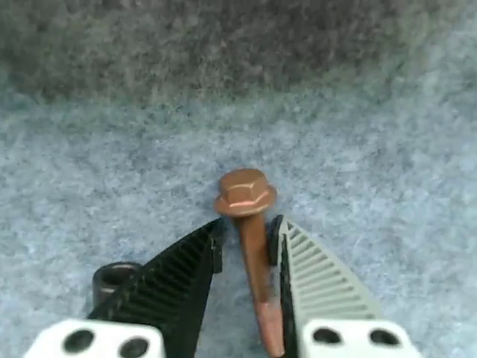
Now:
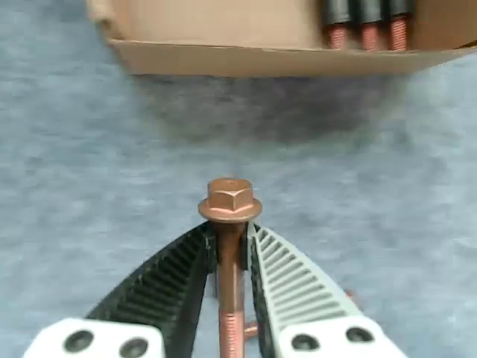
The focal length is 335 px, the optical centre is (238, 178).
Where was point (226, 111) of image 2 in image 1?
[109, 30]
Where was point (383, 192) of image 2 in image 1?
[417, 182]
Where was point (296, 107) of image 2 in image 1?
[255, 17]
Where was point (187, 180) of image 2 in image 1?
[47, 168]
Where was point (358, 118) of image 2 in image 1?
[383, 41]
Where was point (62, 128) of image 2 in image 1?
out of view
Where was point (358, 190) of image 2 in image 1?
[370, 180]
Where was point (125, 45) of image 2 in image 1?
out of view
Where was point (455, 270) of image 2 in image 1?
out of view
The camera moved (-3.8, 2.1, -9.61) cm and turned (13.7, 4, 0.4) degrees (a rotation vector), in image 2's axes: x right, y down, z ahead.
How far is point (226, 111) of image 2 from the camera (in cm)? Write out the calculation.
Match in image 1: (109, 30)
Lens distortion: small
Corrected for the turn = (109, 30) rotated by (-13.7, -4, -0.4) degrees = (91, 116)
Disparity in x = 91 - 226 = -135 px
Pixels from centre = 91 - 238 = -147 px
Depth = (focal length * move right - pixels from centre * move ahead) / disparity = (335 * (-3.8) - (-147) * (-9.61)) / (-135) = (-1273 - 1412.67) / (-135) = -2685.67 / (-135) = 19.9 cm
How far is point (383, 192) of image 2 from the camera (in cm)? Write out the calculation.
Match in image 1: (417, 182)
Lens distortion: small
Corrected for the turn = (417, 182) rotated by (-13.7, -4, -0.4) degrees = (393, 261)
Disparity in y = 261 - 192 = 69 px
Pixels from centre = 261 - 178 = 83 px
Depth = (focal length * move down - pixels from centre * move ahead) / disparity = (335 * 2.1 - 83 * (-9.61)) / 69 = (703.5 - (-797.63)) / 69 = 1501.13 / 69 = 21.8 cm
